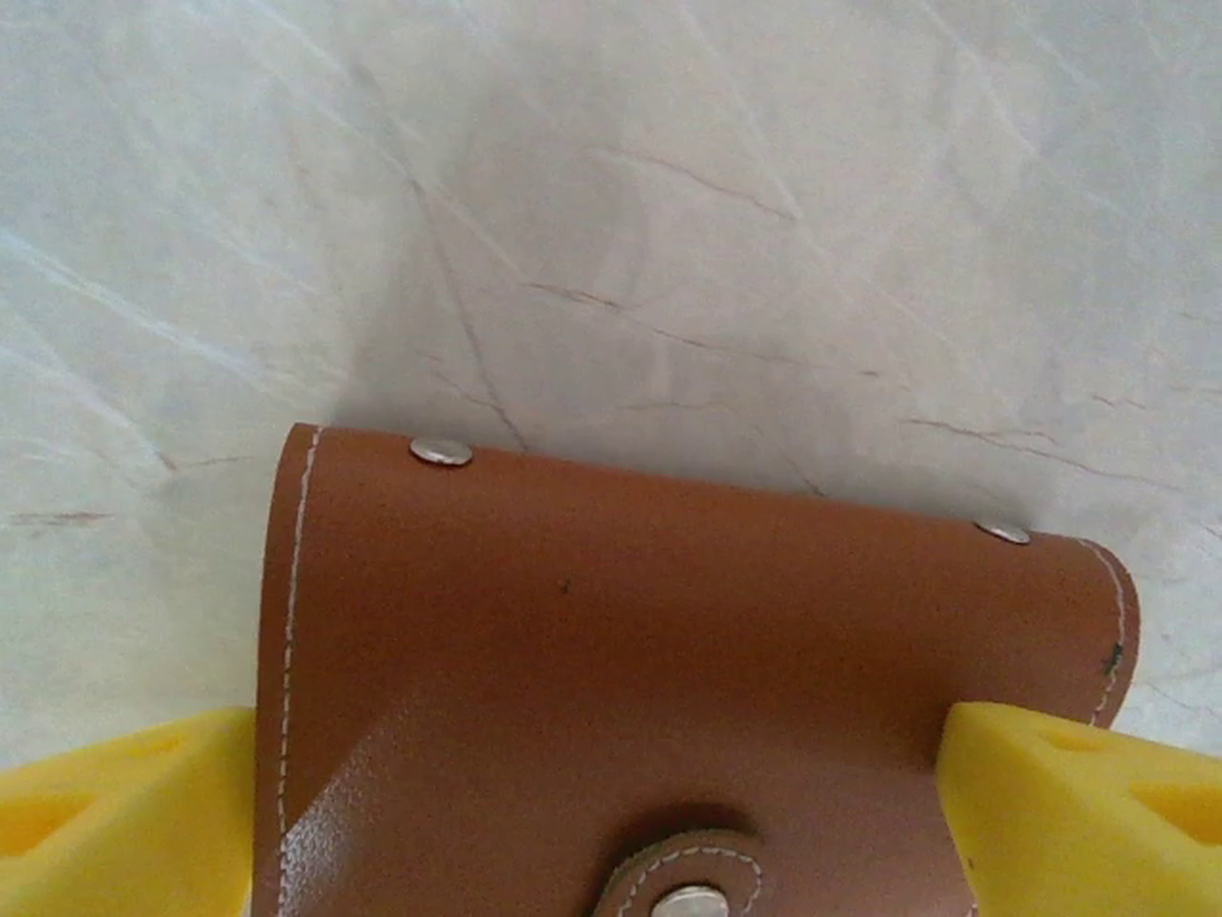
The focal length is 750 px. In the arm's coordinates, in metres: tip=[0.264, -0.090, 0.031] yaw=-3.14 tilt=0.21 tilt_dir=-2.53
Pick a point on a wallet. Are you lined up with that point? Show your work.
Wallet: at (669, 631)
Spot straight below the gripper: (606, 744)
Offset right in the image ≈ 0.006 m
Offset up in the image ≈ 0.020 m
Image right, in the arm's axes = (cos(yaw), sin(yaw)) = (cos(-3.14), sin(-3.14)) = (-1.000, -0.002)
Image up, in the arm's axes = (-sin(yaw), cos(yaw)) = (0.002, -1.000)
Move = offset right × image right + offset up × image up = 0.006 × (-1.000, -0.002) + 0.020 × (0.002, -1.000) = (-0.006, -0.020) m
New position = tip + move = (0.264, -0.090) + (-0.006, -0.020) = (0.258, -0.110) m
Length of the move = √((-0.006)² + (-0.020)²) = 0.021 m
Lined up (within 0.02 m)? 0.021 ≥ 0.02, so no
